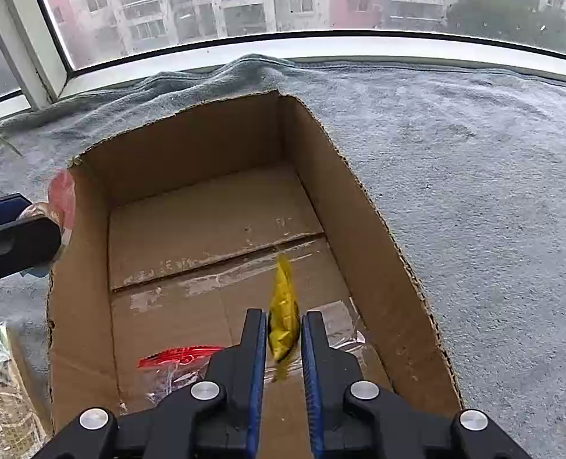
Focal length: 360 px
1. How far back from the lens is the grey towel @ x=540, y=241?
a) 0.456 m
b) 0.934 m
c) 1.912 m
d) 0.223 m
d)
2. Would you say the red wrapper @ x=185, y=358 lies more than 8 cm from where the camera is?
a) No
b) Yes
b)
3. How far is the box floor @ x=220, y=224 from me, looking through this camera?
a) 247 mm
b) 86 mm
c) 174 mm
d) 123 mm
a)
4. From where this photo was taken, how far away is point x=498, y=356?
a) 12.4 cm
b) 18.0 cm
b)
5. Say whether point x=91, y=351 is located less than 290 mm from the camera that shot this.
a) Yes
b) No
a)
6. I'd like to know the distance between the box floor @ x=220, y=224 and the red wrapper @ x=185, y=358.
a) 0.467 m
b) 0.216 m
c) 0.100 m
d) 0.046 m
c)
